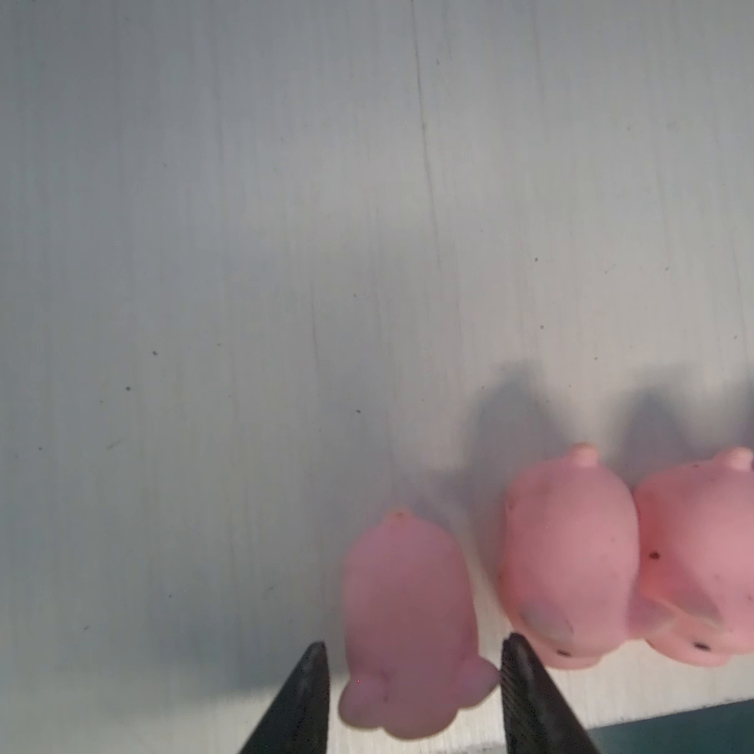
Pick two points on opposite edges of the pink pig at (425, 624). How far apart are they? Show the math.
Actual size ≈ 2.7 cm
Opposite edges: (344, 622), (476, 626)
Size in the image = √((476 - 344)² + (626 - 622)²) = 132 px
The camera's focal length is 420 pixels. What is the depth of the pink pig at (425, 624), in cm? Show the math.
Distance = focal length · actual size / size in the image = 420 · 2.7 / 132 = 8.6 cm
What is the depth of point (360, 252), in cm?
11.4
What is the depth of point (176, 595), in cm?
10.5
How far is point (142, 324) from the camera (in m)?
0.108
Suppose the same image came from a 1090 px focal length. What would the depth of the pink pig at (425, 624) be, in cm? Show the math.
Distance = focal length · actual size / size in the image = 1090 · 2.7 / 132 = 22.3 cm
